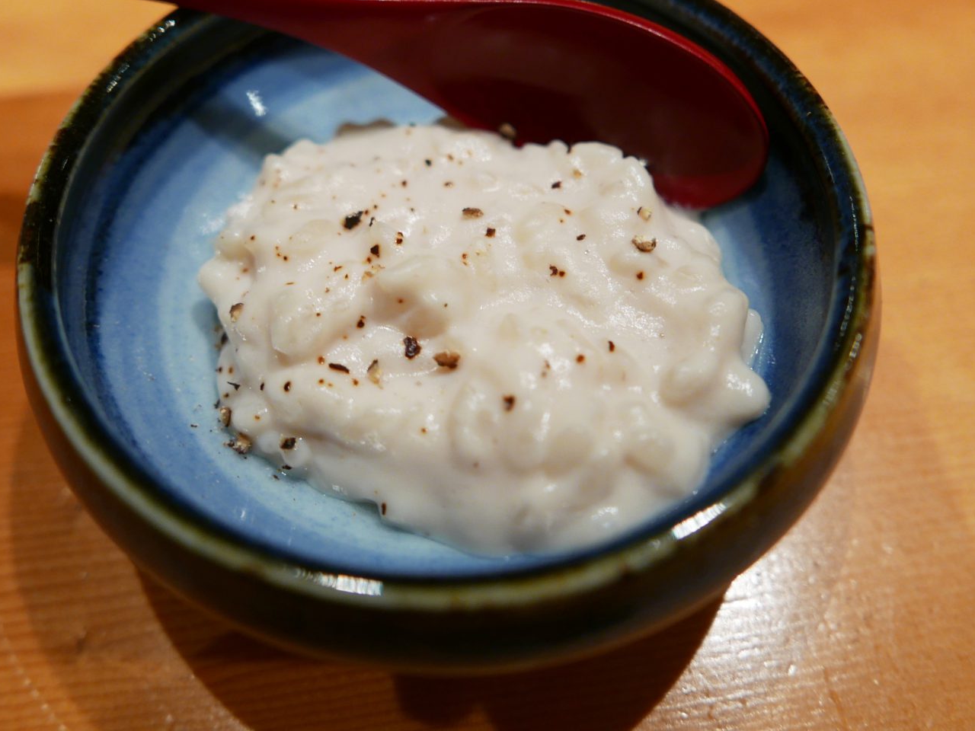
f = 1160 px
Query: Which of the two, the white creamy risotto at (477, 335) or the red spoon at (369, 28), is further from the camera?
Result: The red spoon
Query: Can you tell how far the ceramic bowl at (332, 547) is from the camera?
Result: 0.146 m
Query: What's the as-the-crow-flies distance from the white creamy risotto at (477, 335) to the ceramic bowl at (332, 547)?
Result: 0.033 m
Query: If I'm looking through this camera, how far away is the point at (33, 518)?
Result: 0.180 m
